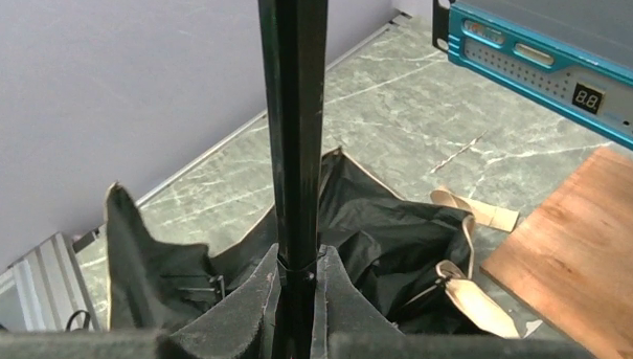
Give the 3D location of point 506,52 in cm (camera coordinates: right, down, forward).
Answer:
(11.5, -7.6, 27.4)

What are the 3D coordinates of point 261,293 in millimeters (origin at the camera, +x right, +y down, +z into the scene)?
(-12, 25, 99)

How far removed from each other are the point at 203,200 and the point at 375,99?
1.024ft

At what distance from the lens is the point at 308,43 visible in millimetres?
70

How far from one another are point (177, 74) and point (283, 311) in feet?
2.138

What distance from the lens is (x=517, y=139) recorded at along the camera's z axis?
0.610m

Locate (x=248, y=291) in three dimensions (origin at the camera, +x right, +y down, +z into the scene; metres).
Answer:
(-0.015, 0.025, 0.100)

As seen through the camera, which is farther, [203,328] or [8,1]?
[8,1]

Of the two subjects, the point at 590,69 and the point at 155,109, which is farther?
the point at 155,109

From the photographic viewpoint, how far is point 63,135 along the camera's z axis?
25.96 inches

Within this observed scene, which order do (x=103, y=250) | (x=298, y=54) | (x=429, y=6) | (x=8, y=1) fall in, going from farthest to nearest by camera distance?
(x=429, y=6)
(x=103, y=250)
(x=8, y=1)
(x=298, y=54)

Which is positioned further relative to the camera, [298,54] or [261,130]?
[261,130]

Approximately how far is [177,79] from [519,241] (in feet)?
1.762

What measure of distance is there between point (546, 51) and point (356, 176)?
0.372 metres

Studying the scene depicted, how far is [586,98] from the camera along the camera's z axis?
0.820ft

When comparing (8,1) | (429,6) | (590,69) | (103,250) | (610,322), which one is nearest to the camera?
(590,69)

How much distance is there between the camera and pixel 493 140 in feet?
2.032

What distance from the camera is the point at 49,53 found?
591 mm

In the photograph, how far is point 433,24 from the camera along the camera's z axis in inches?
12.65

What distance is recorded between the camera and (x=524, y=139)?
0.606 m

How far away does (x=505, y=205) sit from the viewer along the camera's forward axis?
0.557 metres

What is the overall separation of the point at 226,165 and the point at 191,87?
5.33 inches

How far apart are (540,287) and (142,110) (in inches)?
23.52
